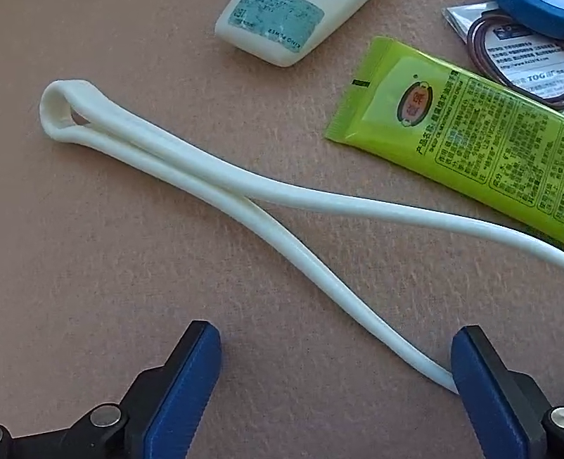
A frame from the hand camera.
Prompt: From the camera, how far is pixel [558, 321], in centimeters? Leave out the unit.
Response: 12.0

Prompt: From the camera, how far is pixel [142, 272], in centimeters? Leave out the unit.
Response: 13.9

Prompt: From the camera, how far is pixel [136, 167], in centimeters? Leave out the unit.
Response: 14.5

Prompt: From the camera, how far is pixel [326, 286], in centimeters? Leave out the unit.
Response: 12.9

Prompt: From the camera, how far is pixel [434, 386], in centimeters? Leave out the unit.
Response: 11.9

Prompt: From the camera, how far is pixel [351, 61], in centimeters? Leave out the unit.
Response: 15.6

